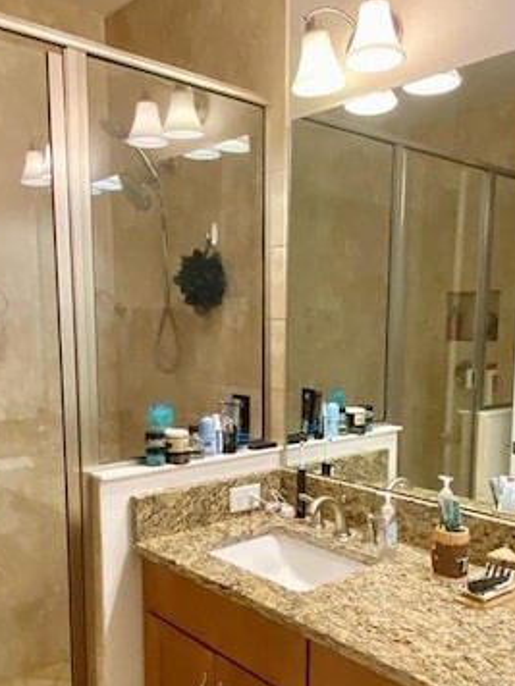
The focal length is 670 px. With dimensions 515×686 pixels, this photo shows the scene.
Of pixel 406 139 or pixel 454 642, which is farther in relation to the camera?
pixel 406 139

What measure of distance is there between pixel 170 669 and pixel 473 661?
858mm

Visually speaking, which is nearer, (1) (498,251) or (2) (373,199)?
(1) (498,251)

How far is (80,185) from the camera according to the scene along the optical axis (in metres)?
1.74

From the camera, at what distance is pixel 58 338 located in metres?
1.75

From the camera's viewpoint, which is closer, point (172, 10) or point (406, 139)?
point (406, 139)

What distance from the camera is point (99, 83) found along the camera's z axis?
1.84m

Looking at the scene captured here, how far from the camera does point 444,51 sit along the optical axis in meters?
1.70

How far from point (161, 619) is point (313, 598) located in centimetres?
51

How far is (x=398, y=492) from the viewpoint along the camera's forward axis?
5.89 ft

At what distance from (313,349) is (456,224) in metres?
0.55

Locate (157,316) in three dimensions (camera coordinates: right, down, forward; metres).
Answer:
(-0.33, -0.07, 2.23)

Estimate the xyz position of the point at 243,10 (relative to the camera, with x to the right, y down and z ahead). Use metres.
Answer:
(-0.04, -0.98, 2.15)

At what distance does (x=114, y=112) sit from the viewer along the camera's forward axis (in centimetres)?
200

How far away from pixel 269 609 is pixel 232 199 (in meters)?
1.33

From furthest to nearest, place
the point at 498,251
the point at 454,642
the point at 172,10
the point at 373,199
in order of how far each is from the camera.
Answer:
the point at 172,10
the point at 373,199
the point at 498,251
the point at 454,642

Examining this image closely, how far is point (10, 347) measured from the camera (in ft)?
6.84

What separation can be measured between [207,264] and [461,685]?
1.55 m

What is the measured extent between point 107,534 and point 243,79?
1.42 meters

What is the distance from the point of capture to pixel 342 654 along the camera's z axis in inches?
46.3

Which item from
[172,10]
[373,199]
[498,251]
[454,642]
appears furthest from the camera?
[172,10]

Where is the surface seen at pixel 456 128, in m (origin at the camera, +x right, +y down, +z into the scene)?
(0.49, -0.52, 1.73)

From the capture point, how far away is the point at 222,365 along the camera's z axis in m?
2.21
